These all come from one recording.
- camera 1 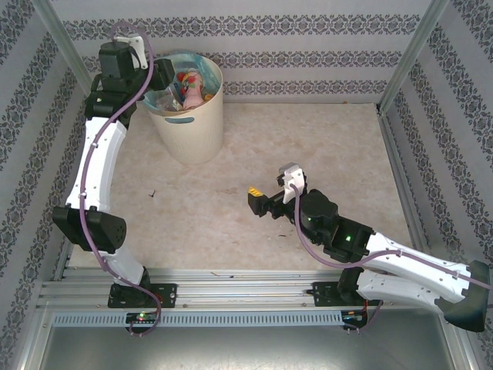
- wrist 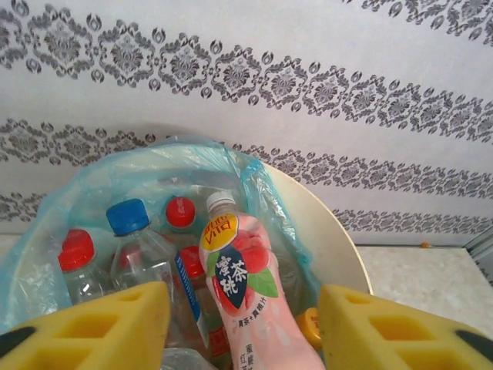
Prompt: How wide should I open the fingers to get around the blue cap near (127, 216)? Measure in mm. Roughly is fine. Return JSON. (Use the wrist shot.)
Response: {"estimate_mm": 30}

